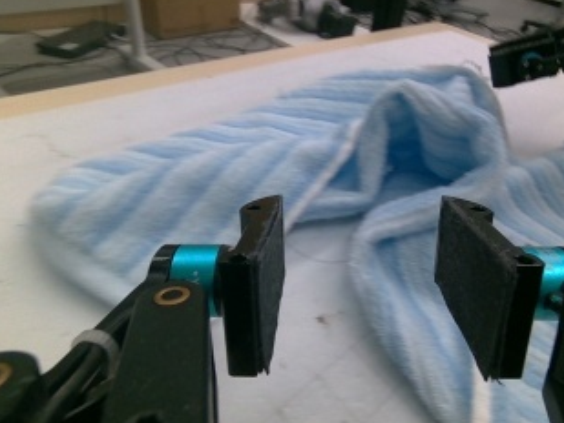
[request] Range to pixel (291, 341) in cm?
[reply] 16.5 cm
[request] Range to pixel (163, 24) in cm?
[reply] 215.0 cm
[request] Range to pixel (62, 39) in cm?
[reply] 197.0 cm
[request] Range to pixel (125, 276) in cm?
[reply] 18.3 cm
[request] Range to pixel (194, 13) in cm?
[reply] 220.6 cm
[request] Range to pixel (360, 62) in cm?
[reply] 42.1 cm
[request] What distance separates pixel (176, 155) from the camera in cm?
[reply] 21.7 cm
